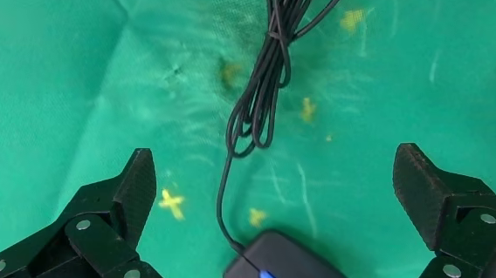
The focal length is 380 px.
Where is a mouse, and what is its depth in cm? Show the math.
Location: (289, 272)
Opposite edges: (226, 269), (341, 272)
Apparent size = sqrt((341 - 226)**2 + (272 - 269)**2) = 115 px
Real size ~ 7.8 cm
Distance from the camera = focal length * real size / apparent size = 380 * 7.8 / 115 = 25.8 cm
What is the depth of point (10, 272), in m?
0.09
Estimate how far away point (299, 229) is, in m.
0.24
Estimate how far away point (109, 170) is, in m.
0.19
